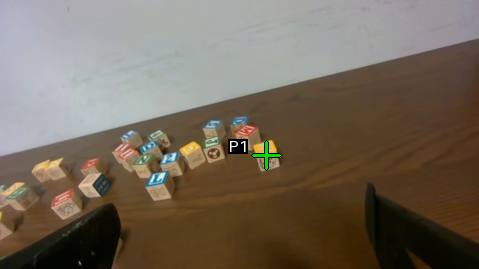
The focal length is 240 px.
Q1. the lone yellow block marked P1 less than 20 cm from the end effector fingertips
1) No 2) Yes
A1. 1)

